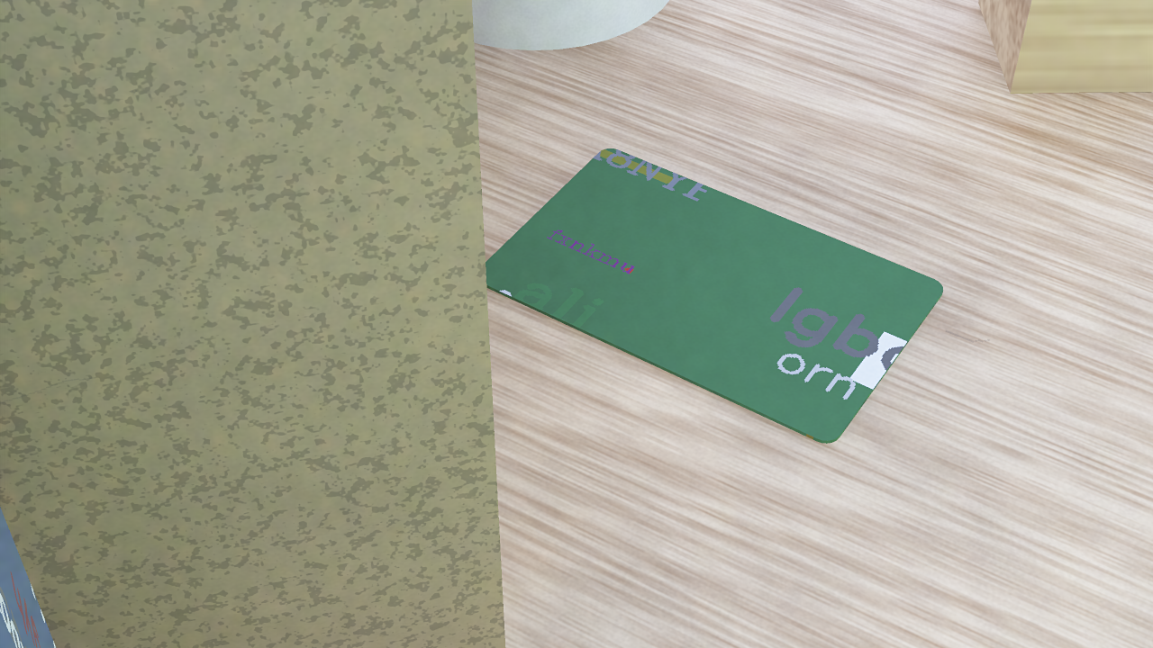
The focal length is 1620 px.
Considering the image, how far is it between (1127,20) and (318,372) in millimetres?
239

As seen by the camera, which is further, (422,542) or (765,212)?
(765,212)

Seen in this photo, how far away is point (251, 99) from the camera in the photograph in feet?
0.613

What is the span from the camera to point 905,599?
286mm

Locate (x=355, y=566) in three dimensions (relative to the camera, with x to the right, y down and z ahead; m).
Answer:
(-0.034, 0.038, 0.251)

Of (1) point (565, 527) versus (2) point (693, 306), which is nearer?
(1) point (565, 527)

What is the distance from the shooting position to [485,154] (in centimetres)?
37.5

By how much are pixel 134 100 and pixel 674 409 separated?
15.7 centimetres

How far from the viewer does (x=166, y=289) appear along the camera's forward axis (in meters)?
0.204

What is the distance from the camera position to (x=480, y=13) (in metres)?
0.399

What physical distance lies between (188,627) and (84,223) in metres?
0.084

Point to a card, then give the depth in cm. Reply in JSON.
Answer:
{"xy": [716, 292], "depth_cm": 34.1}

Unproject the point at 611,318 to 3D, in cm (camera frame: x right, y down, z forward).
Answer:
(0.7, -0.1, 33.5)

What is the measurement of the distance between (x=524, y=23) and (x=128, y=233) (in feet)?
0.708

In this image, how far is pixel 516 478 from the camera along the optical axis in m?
0.306

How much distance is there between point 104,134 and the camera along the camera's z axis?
0.186 metres

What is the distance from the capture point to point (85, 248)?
0.645 feet

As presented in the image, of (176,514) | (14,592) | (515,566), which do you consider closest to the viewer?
(14,592)
